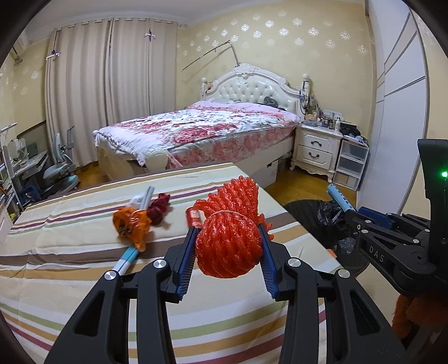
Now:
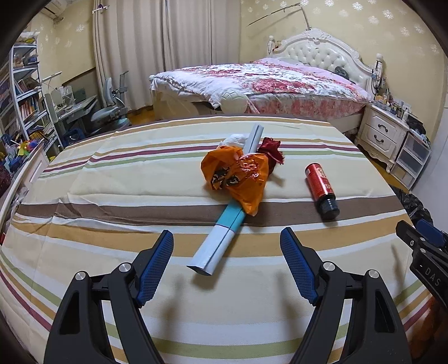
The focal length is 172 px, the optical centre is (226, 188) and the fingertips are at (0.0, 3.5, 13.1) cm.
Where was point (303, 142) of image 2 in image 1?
[197, 189]
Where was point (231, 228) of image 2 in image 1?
[128, 260]
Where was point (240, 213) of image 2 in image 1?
[135, 251]
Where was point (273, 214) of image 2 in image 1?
[158, 249]
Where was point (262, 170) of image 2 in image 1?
[141, 221]
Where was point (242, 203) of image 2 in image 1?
[135, 244]
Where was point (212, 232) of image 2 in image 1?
[117, 263]
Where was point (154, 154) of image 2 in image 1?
[90, 215]
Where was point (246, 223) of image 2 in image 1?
[140, 257]
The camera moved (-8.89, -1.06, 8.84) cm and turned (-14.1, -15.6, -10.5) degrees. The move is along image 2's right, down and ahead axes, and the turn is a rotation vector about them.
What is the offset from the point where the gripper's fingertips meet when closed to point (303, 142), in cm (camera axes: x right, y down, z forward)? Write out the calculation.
Match in image 1: (197, 189)
Lens distortion: too large to triangulate
Depth ~ 27.0 cm
Right of the camera ~ 13.4 cm
Down from the camera ~ -7.8 cm
Offset = (right, down, depth) - fingertips = (13.4, -7.8, 27.0) - (0.0, 3.5, 13.1) = (13.4, -11.3, 13.9) cm
If I closed now, would that point be between the fingertips? no
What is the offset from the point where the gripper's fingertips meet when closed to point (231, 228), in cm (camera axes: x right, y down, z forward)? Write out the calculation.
Match in image 1: (128, 260)
Lens distortion: too large to triangulate
Depth ~ 14.6 cm
Right of the camera = (x - centre x) * depth / focal length = (231 - 226) * 14.6 / 172 = 0.4 cm
Down from the camera = (y - centre y) * depth / focal length = (228 - 188) * 14.6 / 172 = 3.4 cm
Offset = (right, down, depth) - fingertips = (0.4, 3.4, 14.6) - (0.0, 3.5, 13.1) = (0.4, -0.1, 1.5) cm
If I closed now, would that point be between the fingertips? maybe
